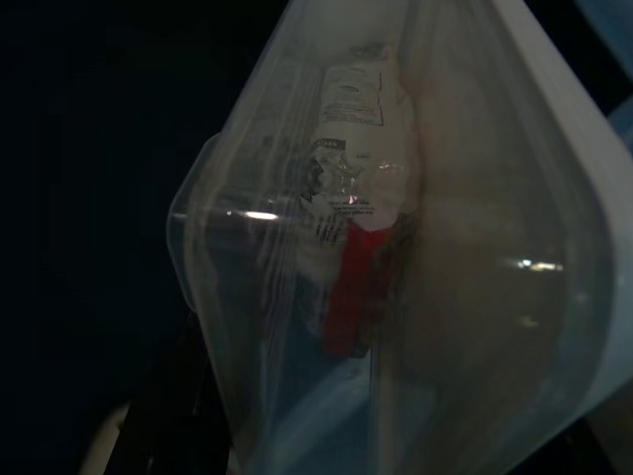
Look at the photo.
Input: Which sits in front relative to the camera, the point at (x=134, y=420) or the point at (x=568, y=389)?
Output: the point at (x=134, y=420)
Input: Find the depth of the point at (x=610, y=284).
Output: 8.8 cm
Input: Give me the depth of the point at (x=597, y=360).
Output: 8.7 cm
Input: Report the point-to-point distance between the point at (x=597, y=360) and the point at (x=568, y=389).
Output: 0.8 cm
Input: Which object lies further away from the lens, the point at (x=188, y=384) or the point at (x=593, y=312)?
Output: the point at (x=593, y=312)
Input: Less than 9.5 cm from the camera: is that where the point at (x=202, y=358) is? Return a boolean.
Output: true
